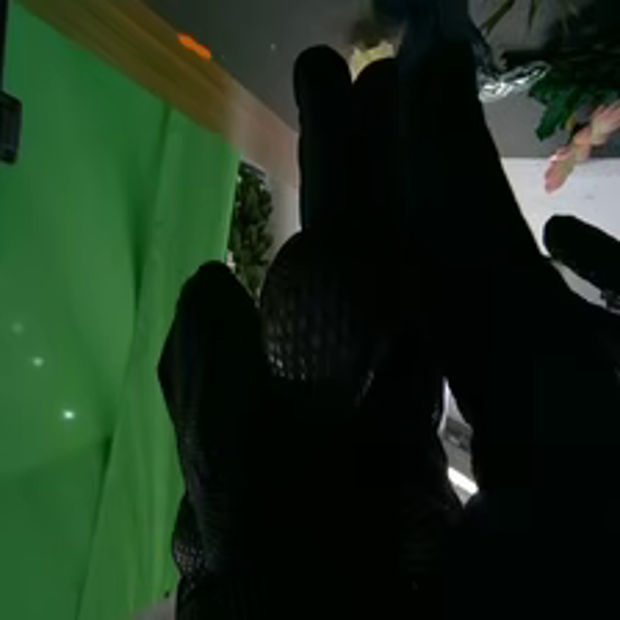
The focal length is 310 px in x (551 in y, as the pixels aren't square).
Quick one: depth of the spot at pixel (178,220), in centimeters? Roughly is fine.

124 cm

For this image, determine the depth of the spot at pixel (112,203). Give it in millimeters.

1080 mm

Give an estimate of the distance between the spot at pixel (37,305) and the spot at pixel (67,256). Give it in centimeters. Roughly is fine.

12 cm

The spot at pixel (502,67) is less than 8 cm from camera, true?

no

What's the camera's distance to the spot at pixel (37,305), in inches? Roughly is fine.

37 in

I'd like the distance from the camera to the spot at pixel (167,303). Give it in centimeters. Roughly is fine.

123 cm

